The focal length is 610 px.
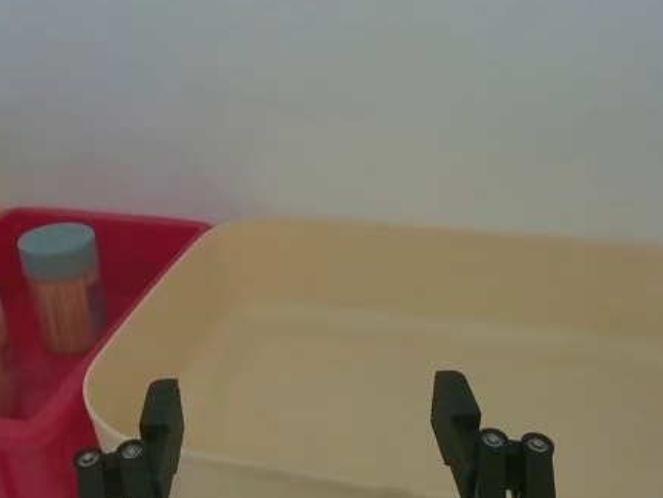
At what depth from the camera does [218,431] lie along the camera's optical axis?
0.349 meters

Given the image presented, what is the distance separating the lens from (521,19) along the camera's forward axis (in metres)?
0.386

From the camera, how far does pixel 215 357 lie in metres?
0.406

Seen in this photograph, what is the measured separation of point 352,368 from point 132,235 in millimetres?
196

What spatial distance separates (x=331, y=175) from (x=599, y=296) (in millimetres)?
205

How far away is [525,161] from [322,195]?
0.465ft

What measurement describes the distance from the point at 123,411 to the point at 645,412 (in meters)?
0.310

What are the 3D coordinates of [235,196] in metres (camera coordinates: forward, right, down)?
(0.457, -0.074, -0.039)

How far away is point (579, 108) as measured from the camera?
1.324 ft

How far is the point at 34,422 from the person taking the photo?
0.805ft

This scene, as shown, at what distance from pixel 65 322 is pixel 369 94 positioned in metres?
0.257

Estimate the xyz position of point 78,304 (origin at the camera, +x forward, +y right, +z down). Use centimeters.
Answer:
(39.0, -16.9, 3.7)

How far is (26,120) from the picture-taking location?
1.495ft

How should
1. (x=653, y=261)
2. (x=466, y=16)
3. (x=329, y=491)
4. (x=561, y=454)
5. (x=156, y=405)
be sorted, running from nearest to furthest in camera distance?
(x=156, y=405) → (x=329, y=491) → (x=561, y=454) → (x=466, y=16) → (x=653, y=261)

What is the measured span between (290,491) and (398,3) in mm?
312

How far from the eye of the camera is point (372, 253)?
0.445 meters

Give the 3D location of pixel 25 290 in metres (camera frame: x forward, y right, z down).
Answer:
(0.477, -0.253, 0.034)

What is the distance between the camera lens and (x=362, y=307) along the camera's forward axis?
0.460m

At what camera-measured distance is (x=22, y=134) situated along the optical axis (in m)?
0.461

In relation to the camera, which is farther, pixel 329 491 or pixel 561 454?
pixel 561 454

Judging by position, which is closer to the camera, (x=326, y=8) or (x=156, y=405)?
(x=156, y=405)

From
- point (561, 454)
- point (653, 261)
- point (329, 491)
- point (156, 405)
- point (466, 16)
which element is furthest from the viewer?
point (653, 261)

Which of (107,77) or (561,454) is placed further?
(107,77)
